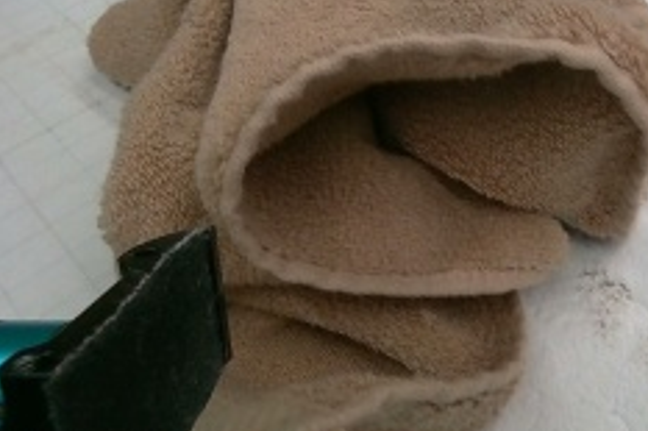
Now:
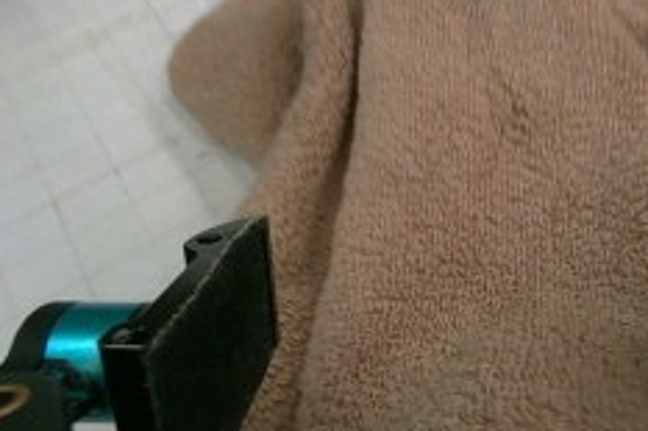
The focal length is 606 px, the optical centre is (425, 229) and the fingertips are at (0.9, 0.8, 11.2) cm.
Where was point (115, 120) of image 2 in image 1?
[45, 97]
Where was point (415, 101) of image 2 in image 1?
out of view
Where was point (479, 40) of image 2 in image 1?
out of view
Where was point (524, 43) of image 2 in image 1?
out of view
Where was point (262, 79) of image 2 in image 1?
[166, 26]
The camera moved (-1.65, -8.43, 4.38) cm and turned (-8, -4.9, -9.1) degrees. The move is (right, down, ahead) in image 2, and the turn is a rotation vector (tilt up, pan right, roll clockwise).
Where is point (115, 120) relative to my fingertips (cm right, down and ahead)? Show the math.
In image 1: (45, 97)
Lens distortion: small
Corrected for the turn = (45, 97) rotated by (8, 4.9, 9.1) degrees = (130, -42)
Parallax in y = -42 - 120 = -162 px
Pixels from centre = -42 - 229 = -271 px
Depth = (focal length · move down - pixels from centre · move ahead) / parallax = (606 · (-8.43) - (-271) · 4.38) / (-162) = (-5108.58 - (-1186.98)) / (-162) = -3921.6 / (-162) = 24.2 cm
Right of the camera = (x - centre x) · depth / focal length = (115 - 425) · 24.2 / 606 = -12.4 cm
Down from the camera = (y - centre y) · depth / focal length = (120 - 229) · 24.2 / 606 = -4.4 cm
From the fingertips = (right, down, depth) - fingertips = (-12.4, -4.4, 24.2) - (0.9, 0.8, 11.2) = (-13.3, -5.2, 13.0) cm
Would the fingertips close on that exact spot? no
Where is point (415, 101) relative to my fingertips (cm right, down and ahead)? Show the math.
In image 1: out of view, so can't triangulate
Estimated depth ≈ 15.5 cm
Right of the camera = (x - centre x) · depth / focal length = (415 - 425) · 15.5 / 606 = -0.3 cm
Down from the camera = (y - centre y) · depth / focal length = (101 - 229) · 15.5 / 606 = -3.3 cm
From the fingertips = (right, down, depth) - fingertips = (-0.3, -3.3, 15.5) - (0.9, 0.8, 11.2) = (-1.2, -4.1, 4.3) cm
Would the fingertips close on that exact spot? no
